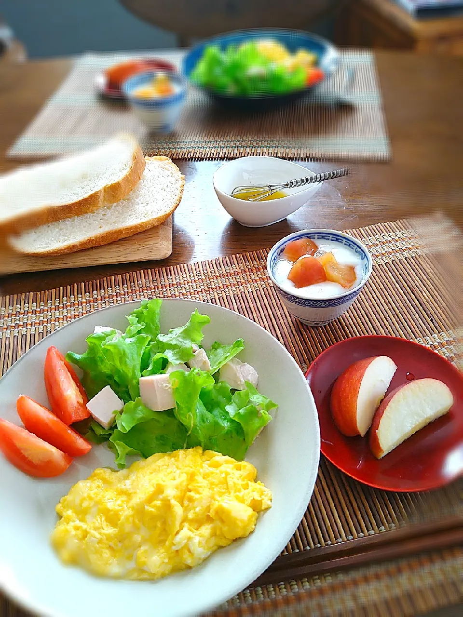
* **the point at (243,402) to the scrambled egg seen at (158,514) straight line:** 9.3 cm
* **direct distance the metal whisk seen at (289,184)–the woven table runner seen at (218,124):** 19.0 cm
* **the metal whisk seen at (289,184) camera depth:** 59.8 cm
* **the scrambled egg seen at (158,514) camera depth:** 38.8 cm
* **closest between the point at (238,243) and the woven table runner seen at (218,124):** the point at (238,243)
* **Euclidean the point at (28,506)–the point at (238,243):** 30.0 cm
